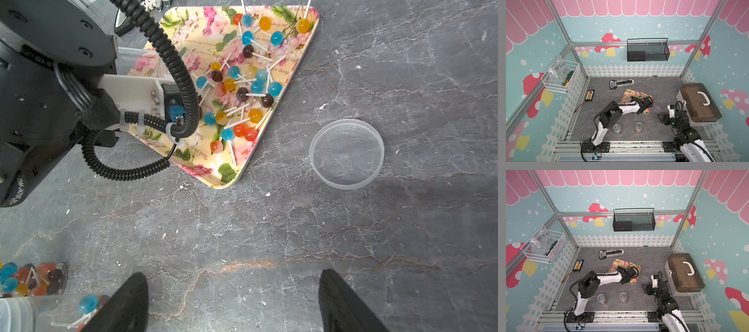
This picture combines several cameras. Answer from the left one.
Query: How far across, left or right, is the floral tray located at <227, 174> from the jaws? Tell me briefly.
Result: Should be 0.5 cm to the left.
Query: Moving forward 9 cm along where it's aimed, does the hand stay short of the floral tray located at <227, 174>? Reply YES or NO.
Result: YES
